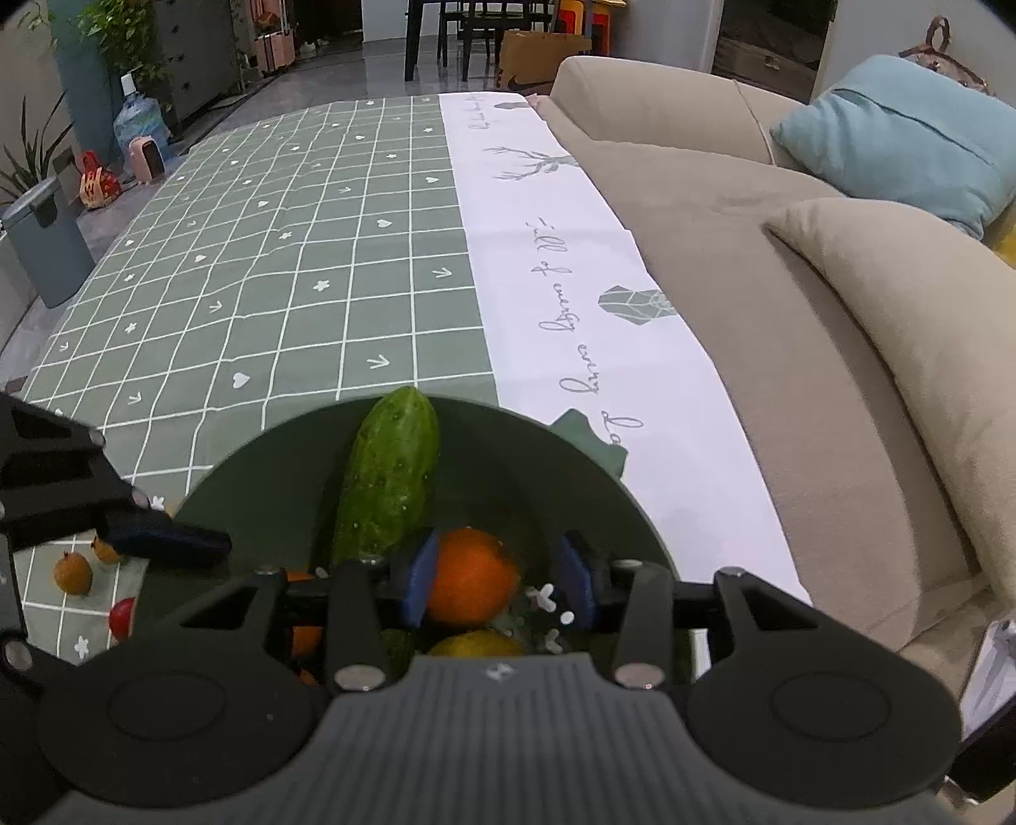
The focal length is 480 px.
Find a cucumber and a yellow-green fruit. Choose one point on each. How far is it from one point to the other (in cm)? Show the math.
Cucumber: at (393, 459), depth ~ 16.1 cm
Yellow-green fruit: at (481, 643), depth ~ 16.0 cm
Offset in the image plane ~ 7.3 cm
Depth offset = 16.1 - 16.0 = 0.1 cm
Straight-line distance = sqrt(offset in the image plane**2 + depth offset**2) = sqrt(7.3**2 + 0.1**2) = 7.3 cm
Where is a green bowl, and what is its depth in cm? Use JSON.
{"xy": [513, 480], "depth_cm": 19.6}
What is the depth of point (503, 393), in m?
0.29
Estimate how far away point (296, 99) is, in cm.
218.8
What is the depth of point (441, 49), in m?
2.58
